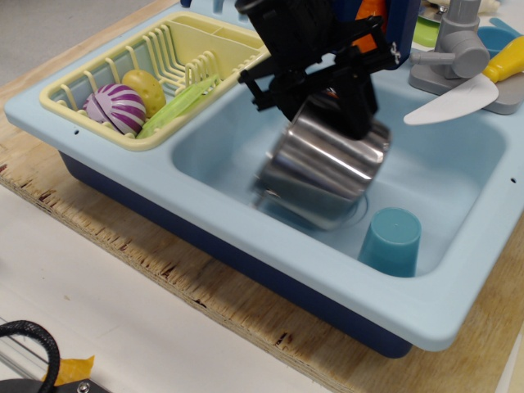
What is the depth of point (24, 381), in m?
0.27
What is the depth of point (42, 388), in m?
0.26
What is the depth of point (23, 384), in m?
0.27
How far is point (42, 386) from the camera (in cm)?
26.5
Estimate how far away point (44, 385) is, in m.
0.27
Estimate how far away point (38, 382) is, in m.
0.27
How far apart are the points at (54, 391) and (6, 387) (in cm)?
2.6
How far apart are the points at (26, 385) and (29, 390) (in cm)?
0.4
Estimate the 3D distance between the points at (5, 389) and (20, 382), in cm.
0.8
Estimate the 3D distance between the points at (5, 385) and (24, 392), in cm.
1.3
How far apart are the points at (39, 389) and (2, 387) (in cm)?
2.1
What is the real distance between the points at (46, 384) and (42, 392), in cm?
0.5
